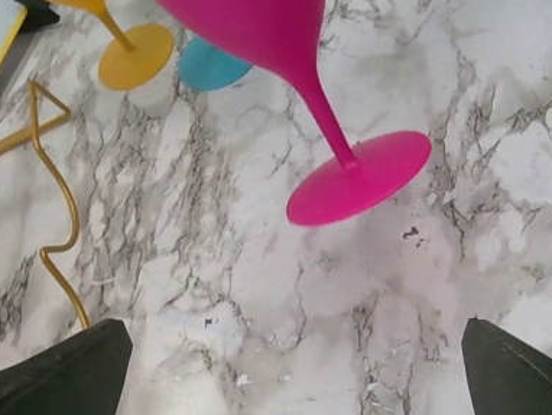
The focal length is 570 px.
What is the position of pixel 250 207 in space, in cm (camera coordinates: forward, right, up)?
(39.0, -1.7, -0.1)

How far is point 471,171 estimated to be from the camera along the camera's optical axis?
1.126 ft

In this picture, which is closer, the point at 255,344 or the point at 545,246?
the point at 545,246

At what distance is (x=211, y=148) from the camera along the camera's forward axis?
0.43 meters

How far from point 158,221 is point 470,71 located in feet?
0.79

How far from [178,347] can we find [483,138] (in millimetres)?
233

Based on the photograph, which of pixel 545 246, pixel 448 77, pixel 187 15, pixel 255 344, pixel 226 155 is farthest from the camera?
pixel 226 155

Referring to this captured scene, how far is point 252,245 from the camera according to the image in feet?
1.23

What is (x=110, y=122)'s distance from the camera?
49.0 centimetres

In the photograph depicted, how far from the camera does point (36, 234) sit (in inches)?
17.84

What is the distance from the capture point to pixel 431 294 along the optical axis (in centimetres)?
31.2

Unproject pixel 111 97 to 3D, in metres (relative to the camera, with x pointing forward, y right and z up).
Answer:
(0.506, -0.139, 0.093)

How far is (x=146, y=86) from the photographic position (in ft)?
1.63

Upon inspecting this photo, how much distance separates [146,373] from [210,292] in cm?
6.4

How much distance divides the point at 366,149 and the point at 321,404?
0.14 meters

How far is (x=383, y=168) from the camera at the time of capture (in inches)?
9.91

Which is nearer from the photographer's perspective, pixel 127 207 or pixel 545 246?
pixel 545 246

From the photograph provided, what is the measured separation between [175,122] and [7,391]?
1.243 feet

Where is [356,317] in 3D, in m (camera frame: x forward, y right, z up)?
(0.322, 0.046, -0.064)

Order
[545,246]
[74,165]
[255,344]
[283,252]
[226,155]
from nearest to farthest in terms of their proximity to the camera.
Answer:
[545,246] → [255,344] → [283,252] → [226,155] → [74,165]

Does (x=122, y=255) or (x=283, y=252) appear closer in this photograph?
(x=283, y=252)

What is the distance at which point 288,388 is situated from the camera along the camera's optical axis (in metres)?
0.32

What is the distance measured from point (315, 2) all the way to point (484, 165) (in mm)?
171
